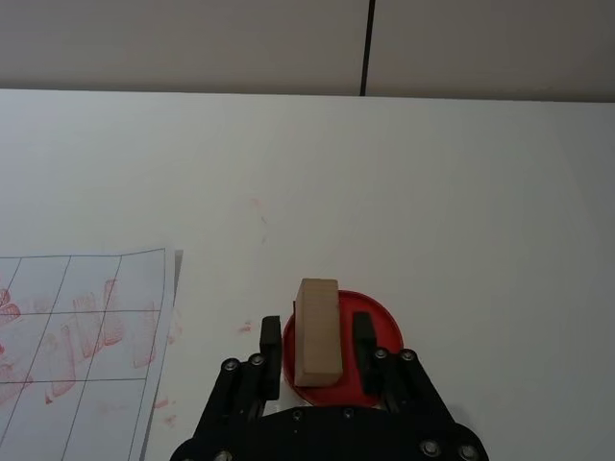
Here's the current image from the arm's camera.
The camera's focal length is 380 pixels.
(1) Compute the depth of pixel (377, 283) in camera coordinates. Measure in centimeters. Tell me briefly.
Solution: 24.3cm or so.
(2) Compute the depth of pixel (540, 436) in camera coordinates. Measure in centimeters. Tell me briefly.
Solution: 19.9cm or so.
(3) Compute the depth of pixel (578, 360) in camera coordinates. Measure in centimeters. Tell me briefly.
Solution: 22.0cm or so.
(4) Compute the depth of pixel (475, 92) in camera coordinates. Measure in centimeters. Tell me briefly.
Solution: 34.8cm or so.
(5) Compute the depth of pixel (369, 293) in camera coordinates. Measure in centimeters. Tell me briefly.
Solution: 24.0cm or so.
